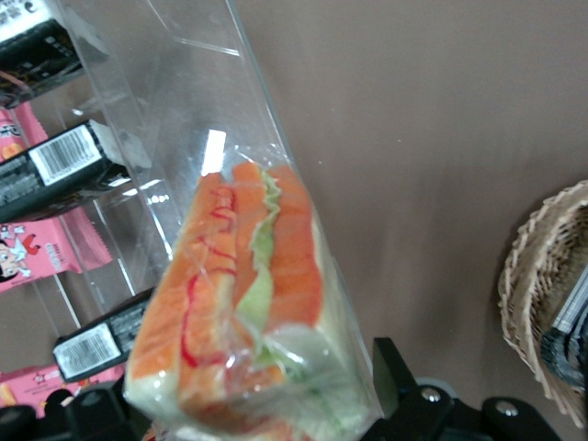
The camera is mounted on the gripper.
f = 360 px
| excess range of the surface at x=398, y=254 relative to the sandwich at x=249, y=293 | 24.5cm |
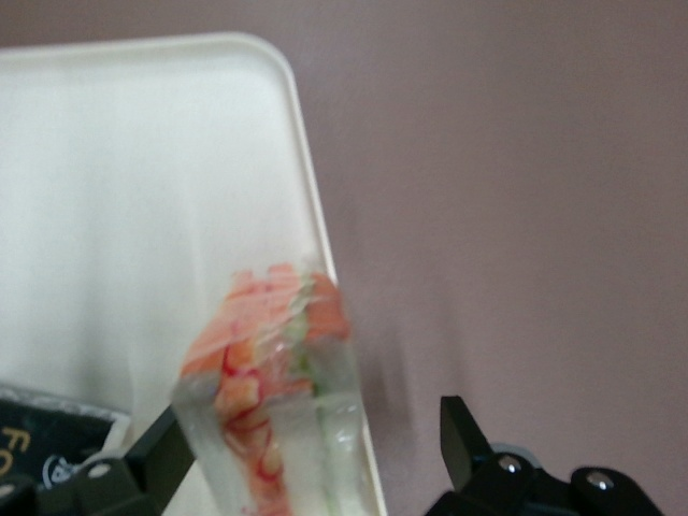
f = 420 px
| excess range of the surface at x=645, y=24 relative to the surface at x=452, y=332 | 7.4cm |
